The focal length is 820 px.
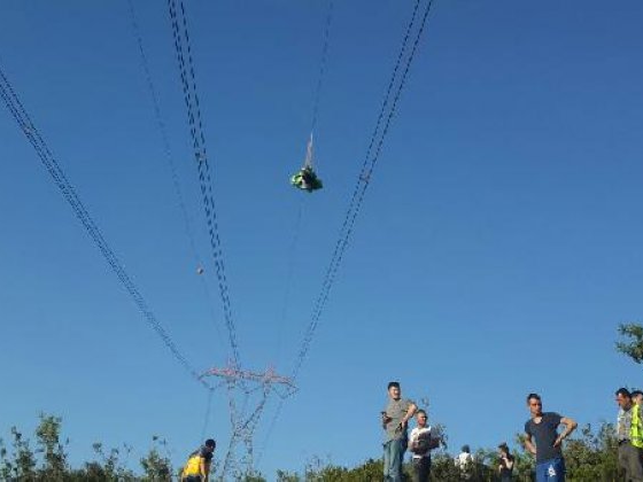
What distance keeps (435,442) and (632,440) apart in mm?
3722

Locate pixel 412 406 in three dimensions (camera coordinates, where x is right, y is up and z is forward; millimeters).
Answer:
(1682, -3056, 15068)

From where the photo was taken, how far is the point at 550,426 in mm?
13013

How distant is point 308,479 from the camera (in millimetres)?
24951

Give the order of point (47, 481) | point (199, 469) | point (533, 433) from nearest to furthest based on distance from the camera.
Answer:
point (533, 433)
point (199, 469)
point (47, 481)

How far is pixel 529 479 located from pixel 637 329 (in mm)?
18864

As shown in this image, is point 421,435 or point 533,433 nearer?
point 533,433

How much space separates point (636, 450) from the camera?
14325 mm

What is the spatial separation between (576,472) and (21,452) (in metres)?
18.2

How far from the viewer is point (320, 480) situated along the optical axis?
23767 millimetres

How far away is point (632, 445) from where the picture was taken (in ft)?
47.3

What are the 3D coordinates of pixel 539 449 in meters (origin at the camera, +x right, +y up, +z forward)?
(3.48, -3.34, 13.11)

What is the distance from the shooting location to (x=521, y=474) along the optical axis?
20.6 meters

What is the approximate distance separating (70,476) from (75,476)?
0.26m

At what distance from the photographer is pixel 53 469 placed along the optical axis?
2742 centimetres

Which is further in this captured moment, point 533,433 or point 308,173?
point 308,173

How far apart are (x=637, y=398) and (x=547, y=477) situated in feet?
8.66

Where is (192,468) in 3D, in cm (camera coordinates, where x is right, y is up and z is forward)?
(-251, -442, 1583)

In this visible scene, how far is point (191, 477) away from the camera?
15708mm

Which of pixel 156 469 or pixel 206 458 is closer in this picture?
pixel 206 458

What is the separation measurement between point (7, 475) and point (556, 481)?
20.2 meters

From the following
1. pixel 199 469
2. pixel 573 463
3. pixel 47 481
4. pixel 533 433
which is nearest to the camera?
pixel 533 433

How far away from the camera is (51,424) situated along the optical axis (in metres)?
28.5
